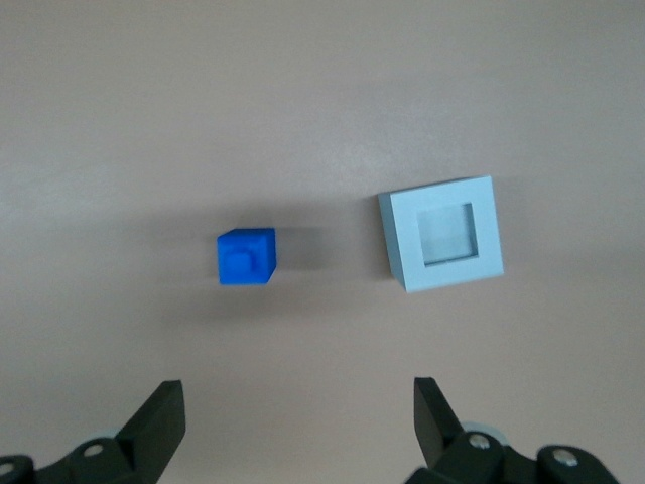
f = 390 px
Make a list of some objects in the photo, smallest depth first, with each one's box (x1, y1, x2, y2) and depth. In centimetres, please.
1. blue cube: [217, 228, 277, 285], 33.7 cm
2. light blue square box: [378, 176, 504, 292], 35.3 cm

